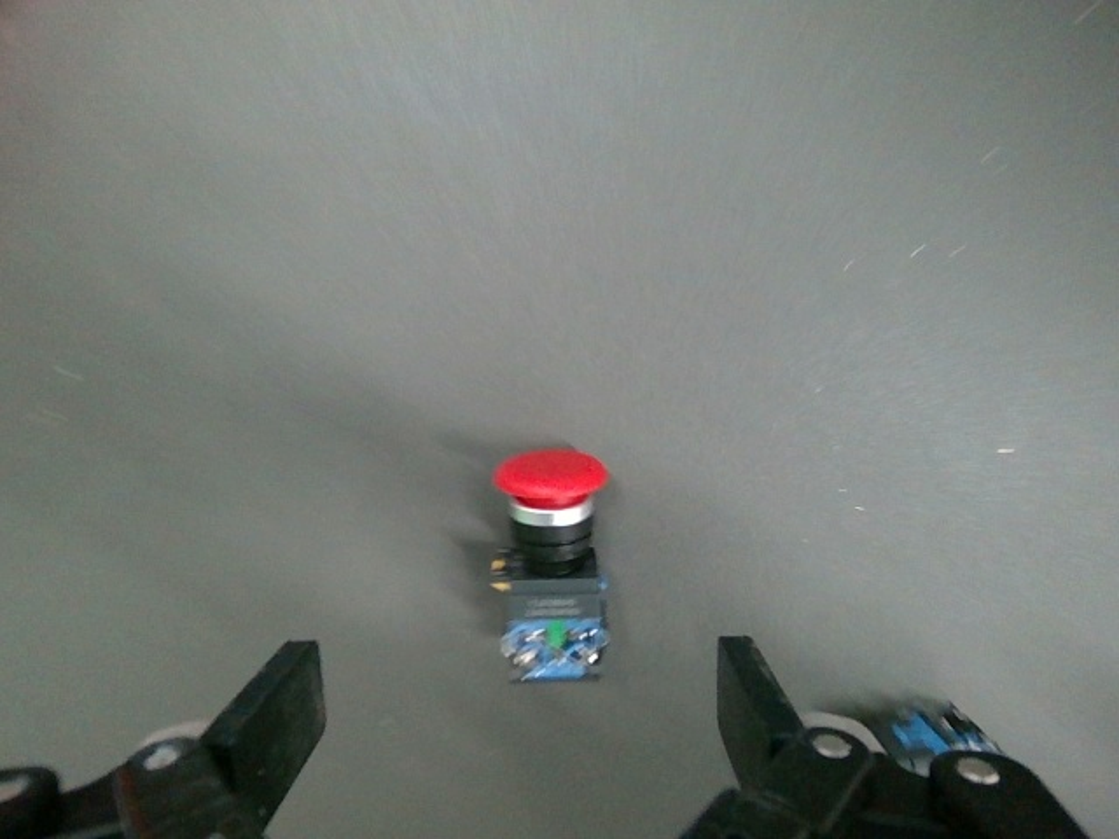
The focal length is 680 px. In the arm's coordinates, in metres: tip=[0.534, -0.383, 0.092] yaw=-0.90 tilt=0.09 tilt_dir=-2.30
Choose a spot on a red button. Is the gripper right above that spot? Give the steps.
Red button: at (551, 570)
Going straight down, the gripper lands at: (531, 574)
Error right in the picture: about 0.007 m
Error up in the picture: about 0.001 m
Picture right, in the arm's axes = (cos(yaw), sin(yaw)) = (cos(-0.90), sin(-0.90)) = (0.622, -0.783)
Picture up, in the arm's axes = (-sin(yaw), cos(yaw)) = (0.783, 0.622)
Move = error right * picture right + error up * picture up = 0.007 * (0.622, -0.783) + 0.001 * (0.783, 0.622) = (0.005, -0.005) m
New position = tip + move = (0.534, -0.383) + (0.005, -0.005) = (0.539, -0.388) m
Length of the move = sqrt(0.005^2 + (-0.005)^2) = 0.007 m
Lined up (within 0.02 m)? 0.007 < 0.02, so yes
